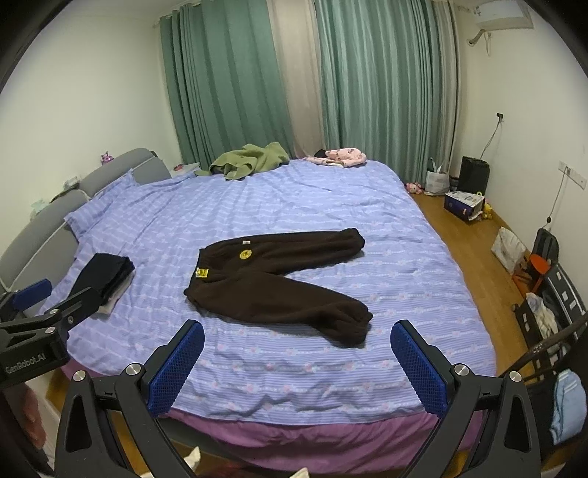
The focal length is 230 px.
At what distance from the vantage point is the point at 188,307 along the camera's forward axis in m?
0.628

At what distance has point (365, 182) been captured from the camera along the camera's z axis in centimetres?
123.7

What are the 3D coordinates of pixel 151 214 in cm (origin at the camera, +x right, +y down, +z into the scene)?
(-87.2, -23.4, 115.0)

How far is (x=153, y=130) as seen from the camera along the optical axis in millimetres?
1951

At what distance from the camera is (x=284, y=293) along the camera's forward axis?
0.595 metres

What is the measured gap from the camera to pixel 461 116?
5.824 feet

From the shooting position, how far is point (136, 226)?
1.037 m

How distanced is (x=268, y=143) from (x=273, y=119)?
29.7cm

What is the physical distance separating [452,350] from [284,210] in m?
0.845

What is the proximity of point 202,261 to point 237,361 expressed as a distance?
36.0 cm

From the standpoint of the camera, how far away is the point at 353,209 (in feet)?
3.263

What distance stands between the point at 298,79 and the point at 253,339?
2369 millimetres

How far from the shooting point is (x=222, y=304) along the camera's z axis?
589mm

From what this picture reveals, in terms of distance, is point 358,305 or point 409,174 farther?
point 409,174

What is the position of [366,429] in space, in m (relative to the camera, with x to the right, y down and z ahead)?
(0.148, 0.372, 0.356)

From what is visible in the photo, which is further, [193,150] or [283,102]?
[193,150]

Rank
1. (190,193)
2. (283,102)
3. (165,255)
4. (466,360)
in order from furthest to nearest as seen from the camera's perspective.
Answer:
(283,102) → (190,193) → (165,255) → (466,360)
